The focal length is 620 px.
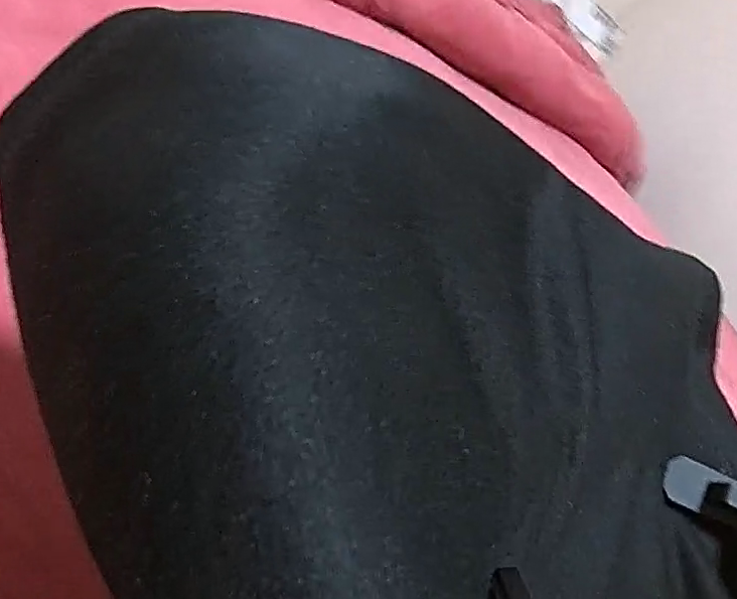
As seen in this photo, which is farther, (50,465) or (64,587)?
(50,465)

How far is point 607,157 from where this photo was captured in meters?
1.515

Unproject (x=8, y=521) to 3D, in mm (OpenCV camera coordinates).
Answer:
(-127, 72, 181)

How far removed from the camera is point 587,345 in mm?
181

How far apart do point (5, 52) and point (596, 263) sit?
1.352 ft

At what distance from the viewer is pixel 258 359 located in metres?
0.092

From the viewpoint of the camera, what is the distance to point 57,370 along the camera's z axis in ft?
0.341

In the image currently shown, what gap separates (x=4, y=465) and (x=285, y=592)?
17.4 centimetres

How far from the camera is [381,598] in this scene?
0.249 ft

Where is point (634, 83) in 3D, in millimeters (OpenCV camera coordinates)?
(1073, -935, 2296)

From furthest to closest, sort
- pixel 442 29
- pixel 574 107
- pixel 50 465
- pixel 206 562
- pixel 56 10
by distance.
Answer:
1. pixel 574 107
2. pixel 442 29
3. pixel 56 10
4. pixel 50 465
5. pixel 206 562

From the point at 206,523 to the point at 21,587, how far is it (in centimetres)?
14.4

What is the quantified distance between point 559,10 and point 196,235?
2130 millimetres

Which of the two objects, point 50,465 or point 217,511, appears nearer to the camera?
point 217,511

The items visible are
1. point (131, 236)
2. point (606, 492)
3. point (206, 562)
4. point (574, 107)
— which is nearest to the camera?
point (206, 562)

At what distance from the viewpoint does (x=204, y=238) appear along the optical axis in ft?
0.347

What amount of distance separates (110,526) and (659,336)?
0.200m

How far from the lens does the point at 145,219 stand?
0.109 meters

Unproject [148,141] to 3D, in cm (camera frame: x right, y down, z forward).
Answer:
(-4.5, -3.4, 12.2)

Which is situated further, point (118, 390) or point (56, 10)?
point (56, 10)

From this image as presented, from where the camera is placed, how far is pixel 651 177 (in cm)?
217.7

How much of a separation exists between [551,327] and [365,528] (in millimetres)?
105

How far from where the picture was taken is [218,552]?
0.076 metres
